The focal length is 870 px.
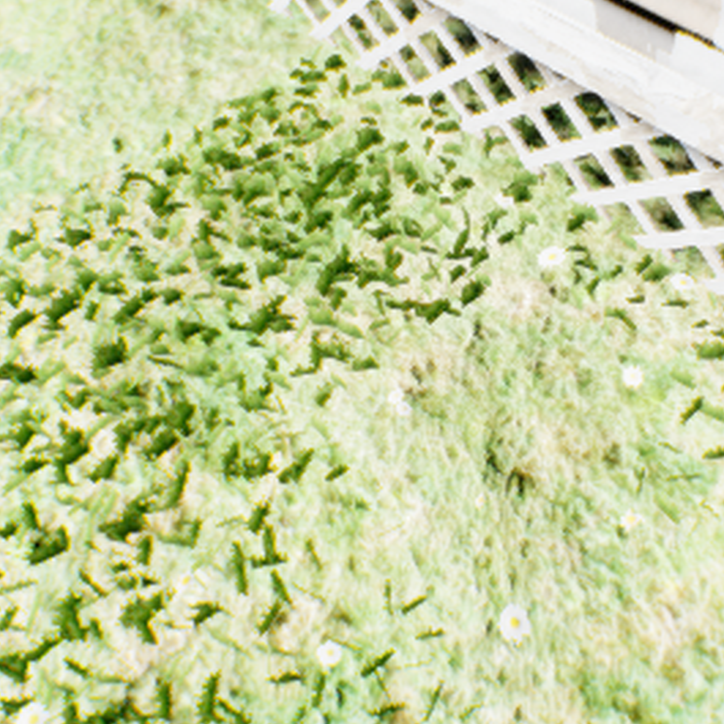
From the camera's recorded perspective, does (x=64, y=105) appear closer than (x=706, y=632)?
No

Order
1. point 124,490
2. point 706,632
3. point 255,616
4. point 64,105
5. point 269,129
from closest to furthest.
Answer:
point 706,632 < point 255,616 < point 124,490 < point 269,129 < point 64,105

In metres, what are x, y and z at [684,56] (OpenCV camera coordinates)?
(0.84, -0.80, 2.11)

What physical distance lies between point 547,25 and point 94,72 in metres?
2.37

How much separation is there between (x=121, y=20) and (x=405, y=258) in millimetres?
2005

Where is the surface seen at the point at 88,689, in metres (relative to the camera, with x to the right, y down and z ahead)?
(-0.71, 0.87, 2.65)

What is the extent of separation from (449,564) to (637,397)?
0.80 metres

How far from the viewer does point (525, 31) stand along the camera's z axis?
2.37m

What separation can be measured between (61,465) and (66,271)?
0.82 m

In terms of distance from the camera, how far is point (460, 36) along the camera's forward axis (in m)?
3.74

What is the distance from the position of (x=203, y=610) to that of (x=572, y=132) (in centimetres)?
214

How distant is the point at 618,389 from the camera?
2.81 m

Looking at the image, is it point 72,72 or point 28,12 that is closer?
point 72,72

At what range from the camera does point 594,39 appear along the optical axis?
7.51 feet

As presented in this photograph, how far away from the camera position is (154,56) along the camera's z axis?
397cm

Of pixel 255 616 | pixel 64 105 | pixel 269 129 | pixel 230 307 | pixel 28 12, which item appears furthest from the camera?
pixel 28 12

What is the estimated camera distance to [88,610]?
108 inches

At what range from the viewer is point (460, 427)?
2.83 m

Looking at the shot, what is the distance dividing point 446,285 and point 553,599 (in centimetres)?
112

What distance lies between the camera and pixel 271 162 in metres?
3.43

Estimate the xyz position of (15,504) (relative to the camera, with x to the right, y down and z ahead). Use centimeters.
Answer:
(-104, 41, 298)

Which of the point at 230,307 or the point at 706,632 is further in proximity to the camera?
the point at 230,307

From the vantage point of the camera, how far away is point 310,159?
3.51 m
